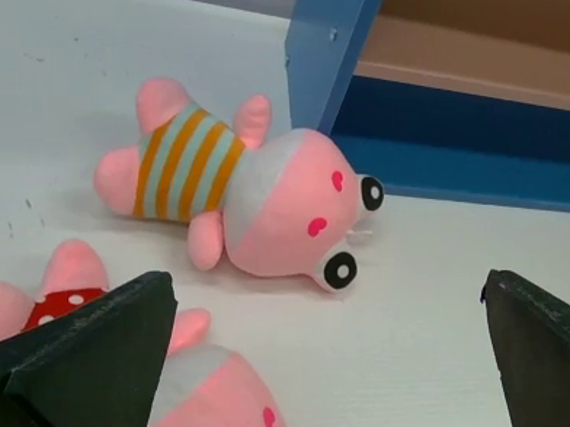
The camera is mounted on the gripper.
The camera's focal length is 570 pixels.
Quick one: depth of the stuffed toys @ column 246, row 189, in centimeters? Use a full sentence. The camera is separated from the stuffed toys @ column 246, row 189 by 39.7 centimeters.
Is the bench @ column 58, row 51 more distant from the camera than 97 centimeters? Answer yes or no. no
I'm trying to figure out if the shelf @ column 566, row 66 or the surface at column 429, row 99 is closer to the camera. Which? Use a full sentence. Between the shelf @ column 566, row 66 and the surface at column 429, row 99, the one more in the foreground is the shelf @ column 566, row 66.
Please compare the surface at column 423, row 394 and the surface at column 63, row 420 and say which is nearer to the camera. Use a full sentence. Comparing how far the surface at column 423, row 394 and the surface at column 63, row 420 are from the camera, the nearer is the surface at column 63, row 420.
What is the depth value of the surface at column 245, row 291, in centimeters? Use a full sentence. In camera coordinates, the surface at column 245, row 291 has a depth of 43.0 centimeters.
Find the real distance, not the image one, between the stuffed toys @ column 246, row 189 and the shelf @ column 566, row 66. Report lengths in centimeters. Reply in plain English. Straight-line distance, the stuffed toys @ column 246, row 189 to the shelf @ column 566, row 66: 29.3 centimeters.
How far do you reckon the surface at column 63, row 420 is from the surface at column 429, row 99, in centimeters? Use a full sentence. The real-world distance between the surface at column 63, row 420 and the surface at column 429, row 99 is approximately 56.0 centimeters.
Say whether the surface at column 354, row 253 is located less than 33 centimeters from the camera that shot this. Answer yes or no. no
